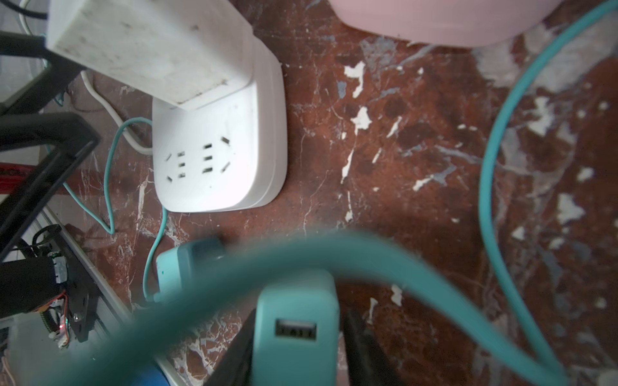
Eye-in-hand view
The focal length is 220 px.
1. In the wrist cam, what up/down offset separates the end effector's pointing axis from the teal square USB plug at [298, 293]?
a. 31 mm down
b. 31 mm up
b
